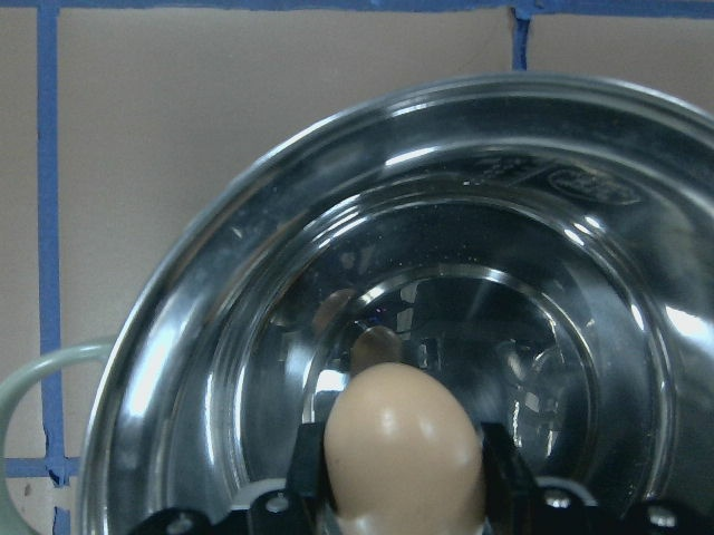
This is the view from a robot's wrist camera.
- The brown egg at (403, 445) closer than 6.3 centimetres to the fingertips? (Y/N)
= Y
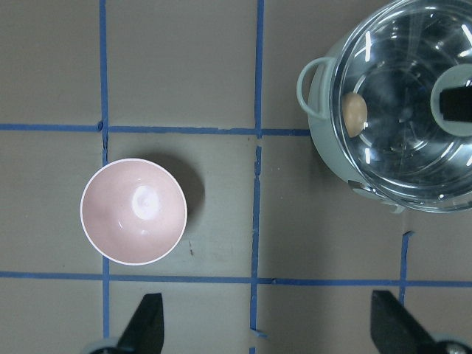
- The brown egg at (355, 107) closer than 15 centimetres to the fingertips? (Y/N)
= N
